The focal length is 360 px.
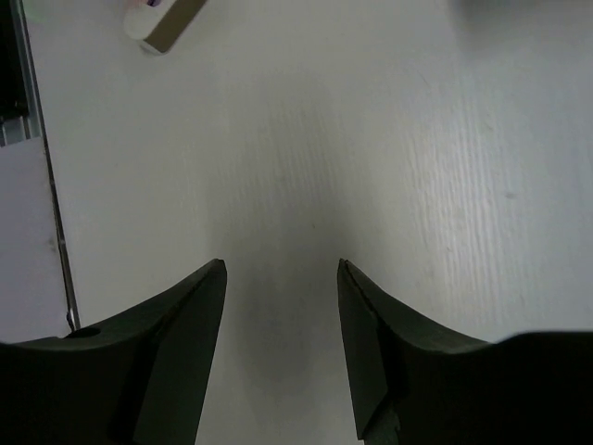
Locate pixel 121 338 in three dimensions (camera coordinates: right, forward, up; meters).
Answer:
(-0.034, 0.070, -0.022)

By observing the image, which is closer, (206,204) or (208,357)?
(208,357)

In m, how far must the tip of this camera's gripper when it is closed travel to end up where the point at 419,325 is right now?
0.075

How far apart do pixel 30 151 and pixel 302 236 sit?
9.90 inches

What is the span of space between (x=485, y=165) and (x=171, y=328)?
0.218 meters

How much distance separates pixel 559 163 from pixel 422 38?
116 mm

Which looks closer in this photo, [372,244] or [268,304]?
[372,244]

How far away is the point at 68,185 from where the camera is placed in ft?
1.014

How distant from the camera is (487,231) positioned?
9.15 inches

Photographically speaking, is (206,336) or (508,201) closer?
(206,336)

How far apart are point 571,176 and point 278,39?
0.695ft

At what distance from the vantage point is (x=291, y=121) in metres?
0.259

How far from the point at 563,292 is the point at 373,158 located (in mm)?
146

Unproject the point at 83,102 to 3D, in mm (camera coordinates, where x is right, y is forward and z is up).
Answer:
(-178, 300, 105)

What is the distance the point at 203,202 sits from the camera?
0.279 meters

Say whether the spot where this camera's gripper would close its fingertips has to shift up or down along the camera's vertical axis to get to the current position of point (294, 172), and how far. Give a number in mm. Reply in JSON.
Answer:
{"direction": "up", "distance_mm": 56}

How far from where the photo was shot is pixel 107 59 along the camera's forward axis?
0.958ft

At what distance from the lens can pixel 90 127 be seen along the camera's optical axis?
30.0cm

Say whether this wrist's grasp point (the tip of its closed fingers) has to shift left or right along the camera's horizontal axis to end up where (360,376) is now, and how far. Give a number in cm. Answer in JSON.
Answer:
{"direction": "right", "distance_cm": 2.4}

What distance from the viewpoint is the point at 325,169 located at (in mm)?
255

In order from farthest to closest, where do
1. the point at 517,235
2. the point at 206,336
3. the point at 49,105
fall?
the point at 49,105
the point at 517,235
the point at 206,336

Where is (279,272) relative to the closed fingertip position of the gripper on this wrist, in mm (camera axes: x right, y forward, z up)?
(-7, 118, -16)

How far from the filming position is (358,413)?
10.8cm

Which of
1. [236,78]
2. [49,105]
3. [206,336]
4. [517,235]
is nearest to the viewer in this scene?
[206,336]

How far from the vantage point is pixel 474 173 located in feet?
0.762

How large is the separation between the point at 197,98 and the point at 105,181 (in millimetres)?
106

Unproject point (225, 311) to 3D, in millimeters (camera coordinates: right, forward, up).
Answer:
(-55, 280, -65)
